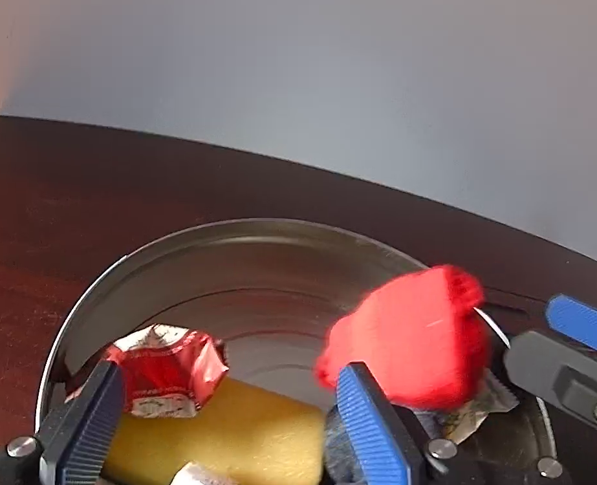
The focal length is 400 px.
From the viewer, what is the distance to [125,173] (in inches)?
15.34

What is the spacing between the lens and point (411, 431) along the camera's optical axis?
0.084 m

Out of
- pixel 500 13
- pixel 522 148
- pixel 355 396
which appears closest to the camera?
pixel 355 396

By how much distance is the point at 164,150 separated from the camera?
0.458m

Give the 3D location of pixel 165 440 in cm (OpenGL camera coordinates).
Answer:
(-5.4, -8.5, -14.8)

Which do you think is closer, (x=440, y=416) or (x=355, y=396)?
(x=355, y=396)

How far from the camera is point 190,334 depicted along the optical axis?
150 millimetres

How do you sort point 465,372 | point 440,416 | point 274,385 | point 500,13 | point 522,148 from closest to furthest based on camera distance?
1. point 465,372
2. point 440,416
3. point 274,385
4. point 500,13
5. point 522,148

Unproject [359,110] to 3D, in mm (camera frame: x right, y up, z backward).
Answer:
(83, 168, -488)

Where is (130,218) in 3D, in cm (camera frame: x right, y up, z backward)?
(-14.7, 2.2, -32.9)

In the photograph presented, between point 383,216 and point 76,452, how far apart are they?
0.441 metres

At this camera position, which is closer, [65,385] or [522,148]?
[65,385]

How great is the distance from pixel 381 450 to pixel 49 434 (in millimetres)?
75

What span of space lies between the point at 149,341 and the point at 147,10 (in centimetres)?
41.8

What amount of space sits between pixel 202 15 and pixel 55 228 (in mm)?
298

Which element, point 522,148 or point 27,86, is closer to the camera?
point 27,86

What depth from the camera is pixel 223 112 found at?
0.479 m

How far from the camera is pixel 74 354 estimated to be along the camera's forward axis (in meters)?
0.156

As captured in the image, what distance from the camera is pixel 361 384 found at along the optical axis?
0.333ft

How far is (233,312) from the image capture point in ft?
0.846

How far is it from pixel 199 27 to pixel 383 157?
290 millimetres

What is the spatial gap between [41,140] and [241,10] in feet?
0.958

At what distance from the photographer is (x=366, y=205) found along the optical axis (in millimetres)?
485
